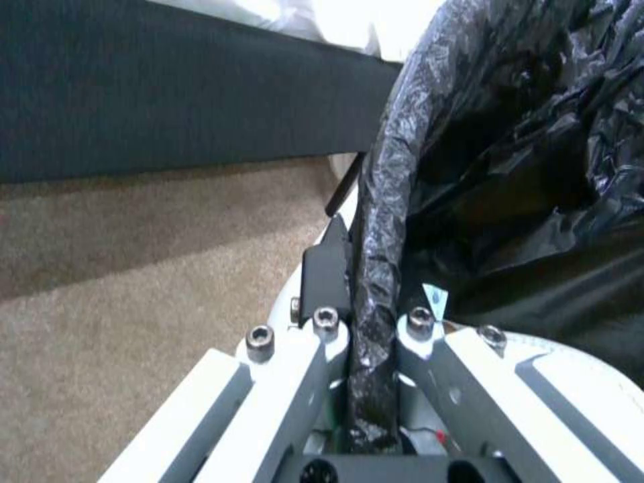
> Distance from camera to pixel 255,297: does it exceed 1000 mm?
Nope.
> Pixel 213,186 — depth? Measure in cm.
66.1
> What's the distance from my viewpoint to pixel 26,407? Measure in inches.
14.7
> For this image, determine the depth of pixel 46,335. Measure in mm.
412
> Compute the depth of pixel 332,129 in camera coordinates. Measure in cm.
51.7
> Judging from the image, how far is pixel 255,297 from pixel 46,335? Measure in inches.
11.6
